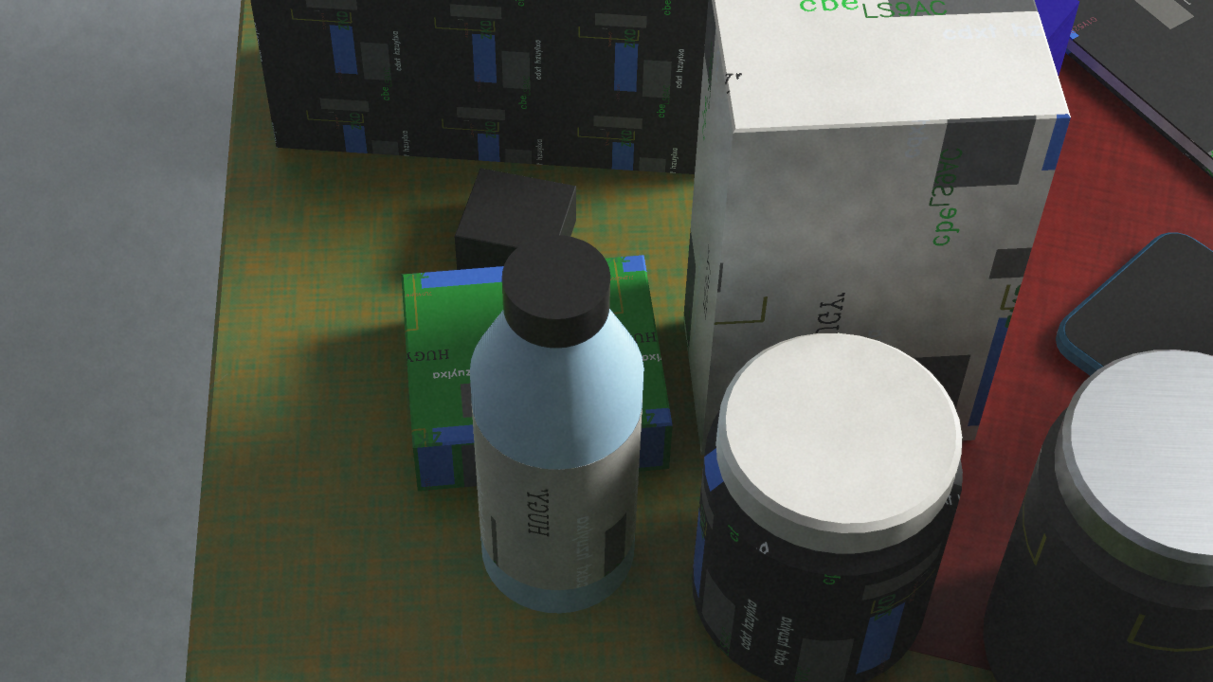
The jar at pixel (824, 509) closer than the block at pixel (511, 217)?
Answer: yes
Is the spot at (1106, 321) at less than 100 cm from the camera?
Answer: yes
What's the range from the camera to the box at pixel (868, 183)?
Answer: about 55.8 cm
how far is the block at pixel (511, 217) from the bottle at pixel (557, 430) in real life
Answer: about 17.4 cm
Find the distance between the bottle at pixel (557, 430) and the camera.
Answer: about 54.7 cm
What's the camera depth reading for the spot at (180, 46)?
Answer: about 170.8 cm
